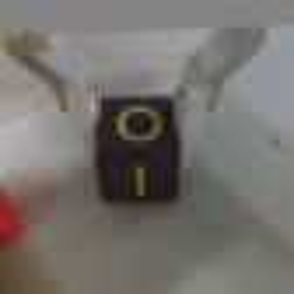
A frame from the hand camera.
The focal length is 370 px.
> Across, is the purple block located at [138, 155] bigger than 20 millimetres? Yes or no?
yes
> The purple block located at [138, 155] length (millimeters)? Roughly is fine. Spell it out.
forty-nine millimetres
